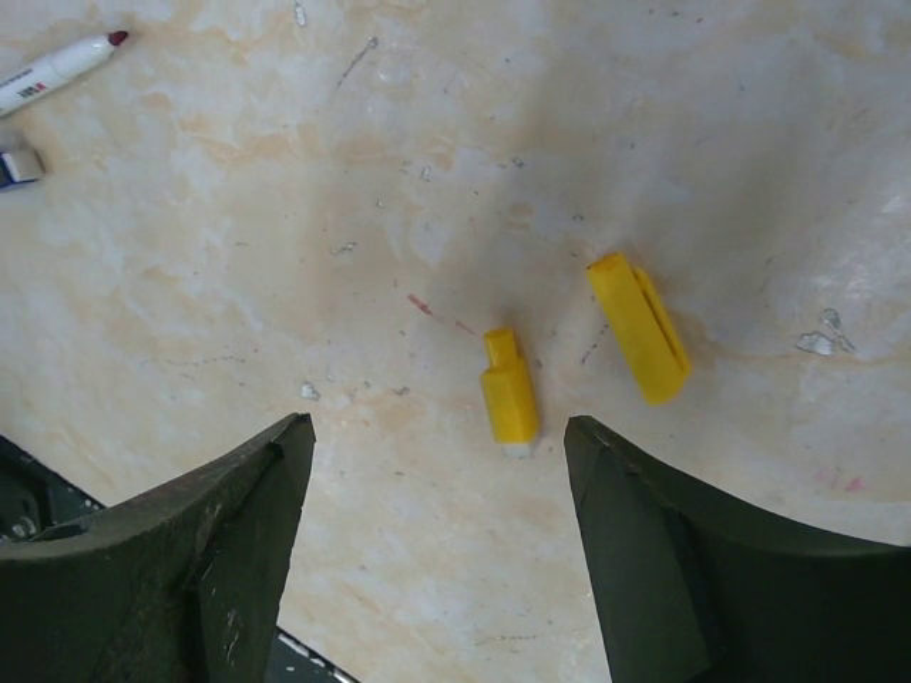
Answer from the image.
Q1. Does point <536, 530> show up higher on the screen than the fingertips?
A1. Nope.

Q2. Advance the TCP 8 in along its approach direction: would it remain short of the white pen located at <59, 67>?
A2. Nope.

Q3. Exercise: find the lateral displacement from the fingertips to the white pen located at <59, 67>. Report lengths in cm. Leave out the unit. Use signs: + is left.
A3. +13.6

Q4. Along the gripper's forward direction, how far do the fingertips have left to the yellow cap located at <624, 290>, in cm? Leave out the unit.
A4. 2.4

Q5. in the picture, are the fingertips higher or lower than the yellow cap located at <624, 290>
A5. Lower.

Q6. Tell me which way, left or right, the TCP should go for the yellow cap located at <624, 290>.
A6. right

